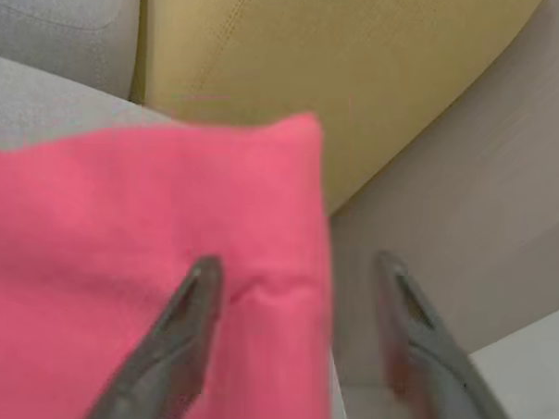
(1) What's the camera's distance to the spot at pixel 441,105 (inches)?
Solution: 20.7 inches
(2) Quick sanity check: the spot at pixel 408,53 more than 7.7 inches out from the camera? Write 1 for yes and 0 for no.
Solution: 1
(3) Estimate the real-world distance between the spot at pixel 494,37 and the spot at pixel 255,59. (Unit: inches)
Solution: 9.7 inches
